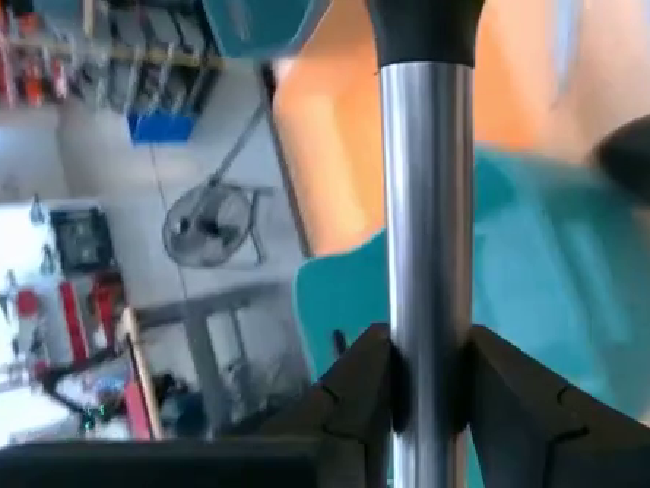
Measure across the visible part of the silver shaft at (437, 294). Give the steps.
True span: about 1.5 cm
Endpoints: (390, 294), (469, 294)
Span in pixels = 469 - 390 = 79 px
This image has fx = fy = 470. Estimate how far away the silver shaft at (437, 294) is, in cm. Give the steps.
Depth = focal length * true span / span in pixels = 470 * 1.5 / 79 = 8.9 cm
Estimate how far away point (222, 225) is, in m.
2.90
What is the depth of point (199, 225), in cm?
284.6
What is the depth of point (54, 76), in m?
2.64
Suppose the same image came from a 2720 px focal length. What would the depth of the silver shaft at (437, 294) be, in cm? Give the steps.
Depth = focal length * true span / span in pixels = 2720 * 1.5 / 79 = 51.6 cm
